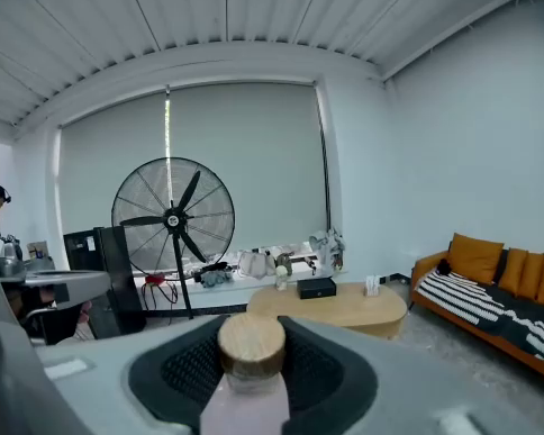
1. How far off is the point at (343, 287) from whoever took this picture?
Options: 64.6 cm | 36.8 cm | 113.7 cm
113.7 cm
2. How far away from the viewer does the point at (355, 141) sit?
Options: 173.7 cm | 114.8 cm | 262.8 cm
173.7 cm
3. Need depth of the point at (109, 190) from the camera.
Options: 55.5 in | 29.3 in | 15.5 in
55.5 in
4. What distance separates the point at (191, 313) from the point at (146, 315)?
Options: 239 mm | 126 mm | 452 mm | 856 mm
856 mm
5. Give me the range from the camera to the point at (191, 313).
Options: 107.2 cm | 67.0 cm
107.2 cm
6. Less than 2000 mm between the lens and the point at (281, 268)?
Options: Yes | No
Yes
